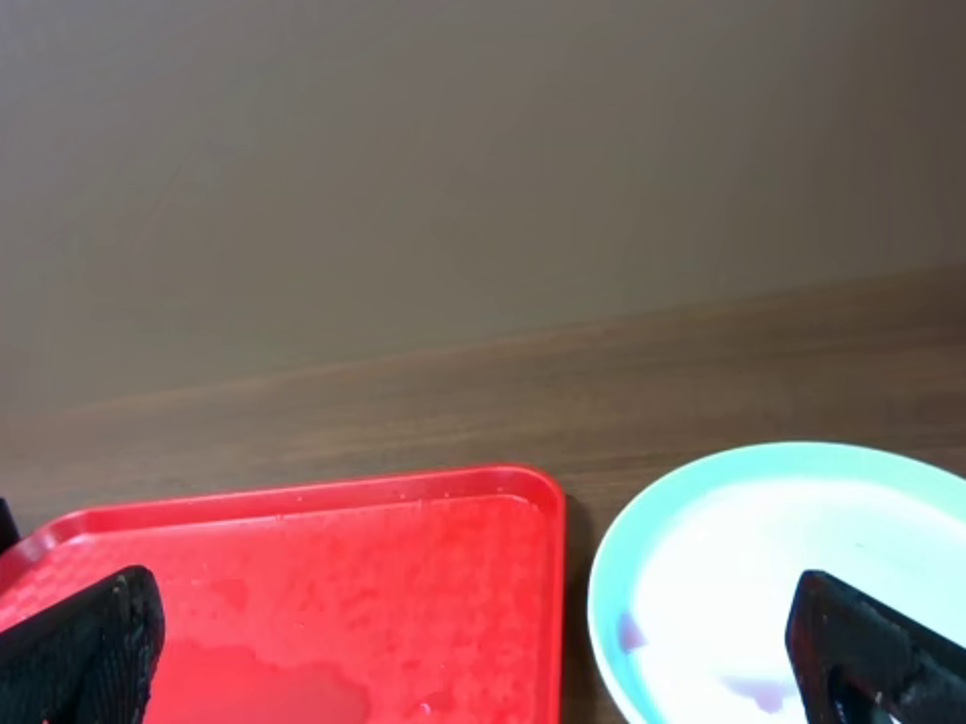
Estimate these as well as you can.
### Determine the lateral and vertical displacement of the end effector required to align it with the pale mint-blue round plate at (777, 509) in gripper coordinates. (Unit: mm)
right: 150 mm, then down: 133 mm

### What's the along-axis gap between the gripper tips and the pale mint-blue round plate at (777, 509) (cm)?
~19 cm

